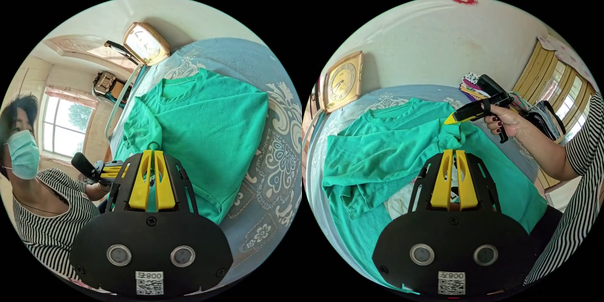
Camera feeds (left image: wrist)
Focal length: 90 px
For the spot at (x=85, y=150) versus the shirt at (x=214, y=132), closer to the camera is the shirt at (x=214, y=132).
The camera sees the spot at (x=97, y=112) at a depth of 2.32 meters.
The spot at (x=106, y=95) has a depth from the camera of 1.64 meters.
